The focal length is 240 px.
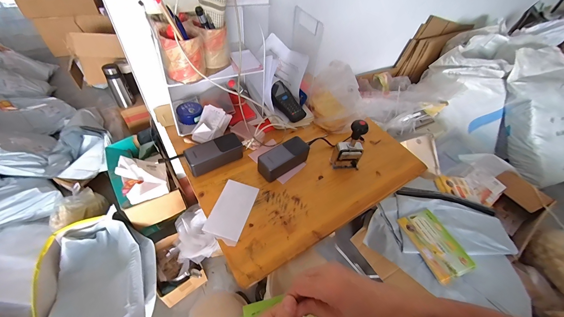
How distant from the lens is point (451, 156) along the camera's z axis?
1161 mm

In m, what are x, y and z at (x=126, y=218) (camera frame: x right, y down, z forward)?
(-0.532, 0.205, 0.815)

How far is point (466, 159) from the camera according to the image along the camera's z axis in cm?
107.4

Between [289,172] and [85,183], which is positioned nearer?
[289,172]

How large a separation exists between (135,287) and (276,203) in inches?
21.66

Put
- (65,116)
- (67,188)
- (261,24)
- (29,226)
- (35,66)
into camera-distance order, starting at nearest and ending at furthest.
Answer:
(261,24)
(29,226)
(67,188)
(65,116)
(35,66)

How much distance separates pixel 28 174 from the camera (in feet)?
3.140

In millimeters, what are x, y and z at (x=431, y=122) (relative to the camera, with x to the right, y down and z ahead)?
(700, -169, 1119)

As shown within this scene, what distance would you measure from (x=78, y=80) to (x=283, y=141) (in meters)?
1.093

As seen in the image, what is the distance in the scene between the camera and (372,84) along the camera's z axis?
140.0cm

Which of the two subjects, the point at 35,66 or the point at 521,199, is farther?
the point at 35,66

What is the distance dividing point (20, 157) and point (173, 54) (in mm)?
944

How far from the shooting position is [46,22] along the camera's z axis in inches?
56.68

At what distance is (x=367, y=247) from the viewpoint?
822 mm

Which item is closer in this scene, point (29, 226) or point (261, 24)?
point (261, 24)

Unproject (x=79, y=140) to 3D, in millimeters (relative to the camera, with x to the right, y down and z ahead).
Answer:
(-850, -75, 1002)

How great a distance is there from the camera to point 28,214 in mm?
924

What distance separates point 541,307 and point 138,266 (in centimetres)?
125.1

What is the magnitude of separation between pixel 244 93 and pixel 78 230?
75.7 cm

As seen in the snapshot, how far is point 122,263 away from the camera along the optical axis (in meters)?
0.880

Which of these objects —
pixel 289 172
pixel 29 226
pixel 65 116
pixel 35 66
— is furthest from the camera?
pixel 35 66

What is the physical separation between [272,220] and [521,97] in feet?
4.708

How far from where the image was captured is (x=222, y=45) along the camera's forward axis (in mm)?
550
